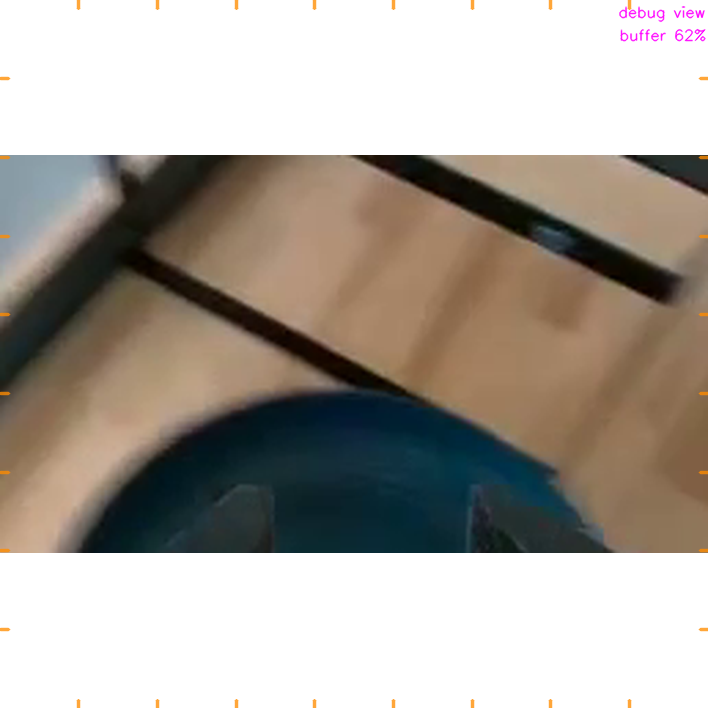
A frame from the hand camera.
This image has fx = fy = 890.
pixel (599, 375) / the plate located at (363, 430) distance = 11.6 cm
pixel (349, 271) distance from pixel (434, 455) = 10.9 cm
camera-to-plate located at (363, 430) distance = 33.6 cm
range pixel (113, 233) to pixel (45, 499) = 12.2 cm
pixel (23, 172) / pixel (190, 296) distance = 131.3 cm
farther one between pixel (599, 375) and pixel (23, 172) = pixel (23, 172)
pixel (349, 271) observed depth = 40.7 cm
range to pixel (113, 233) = 38.8 cm
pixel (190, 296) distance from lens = 38.9 cm
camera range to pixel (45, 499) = 33.4 cm
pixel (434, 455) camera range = 33.4 cm
